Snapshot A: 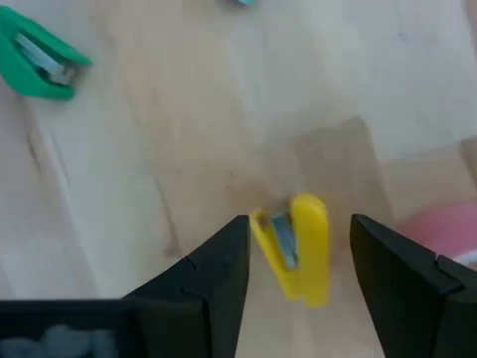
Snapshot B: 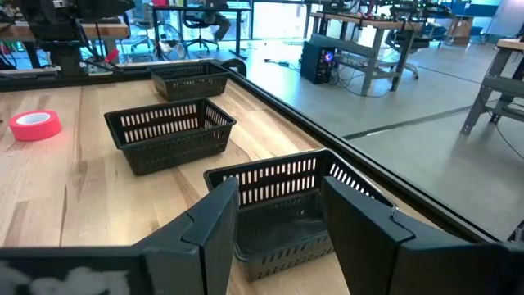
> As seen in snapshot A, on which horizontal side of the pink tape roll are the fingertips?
left
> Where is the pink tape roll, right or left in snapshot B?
left
